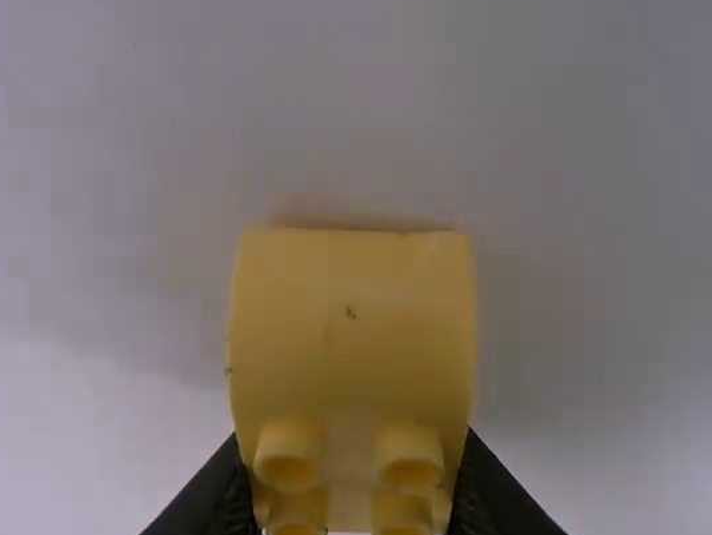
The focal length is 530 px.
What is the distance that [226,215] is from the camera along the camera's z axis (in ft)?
0.27

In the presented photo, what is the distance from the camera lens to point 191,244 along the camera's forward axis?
0.283 ft

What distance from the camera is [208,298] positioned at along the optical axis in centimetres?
9.4

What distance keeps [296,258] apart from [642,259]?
4.8 centimetres

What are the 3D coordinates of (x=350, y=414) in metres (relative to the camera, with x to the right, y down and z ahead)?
(-0.001, 0.020, 0.071)

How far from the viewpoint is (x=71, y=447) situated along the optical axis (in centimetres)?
14.3

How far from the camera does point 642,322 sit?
7.9 cm

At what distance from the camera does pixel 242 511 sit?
7.5 cm

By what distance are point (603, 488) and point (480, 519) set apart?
5.6cm

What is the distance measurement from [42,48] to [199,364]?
6.3 cm

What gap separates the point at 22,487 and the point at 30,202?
130 millimetres

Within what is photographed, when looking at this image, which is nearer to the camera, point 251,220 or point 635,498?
point 251,220

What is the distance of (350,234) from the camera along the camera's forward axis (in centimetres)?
7.5

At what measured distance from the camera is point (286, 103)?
68 mm

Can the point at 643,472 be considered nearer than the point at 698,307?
No

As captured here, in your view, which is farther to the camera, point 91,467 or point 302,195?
point 91,467

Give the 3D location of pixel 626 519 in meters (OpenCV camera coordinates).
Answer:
(0.059, 0.055, 0.113)

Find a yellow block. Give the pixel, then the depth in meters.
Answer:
[352, 328], 0.069 meters
